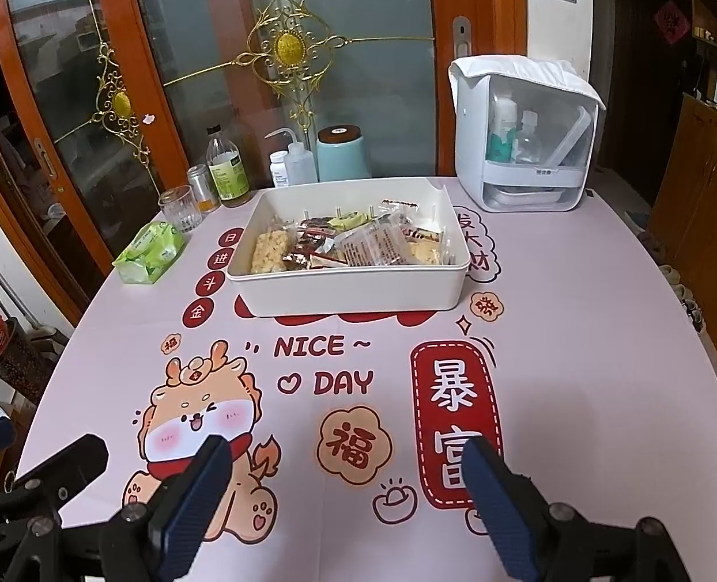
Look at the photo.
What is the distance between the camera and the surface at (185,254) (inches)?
25.6 inches
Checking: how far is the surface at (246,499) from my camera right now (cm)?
30.9 centimetres
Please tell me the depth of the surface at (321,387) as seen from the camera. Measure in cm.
40.6 centimetres
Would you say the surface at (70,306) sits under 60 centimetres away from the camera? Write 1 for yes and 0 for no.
0
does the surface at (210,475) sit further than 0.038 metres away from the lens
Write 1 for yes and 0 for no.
1
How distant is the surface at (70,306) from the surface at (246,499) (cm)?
134.2 centimetres
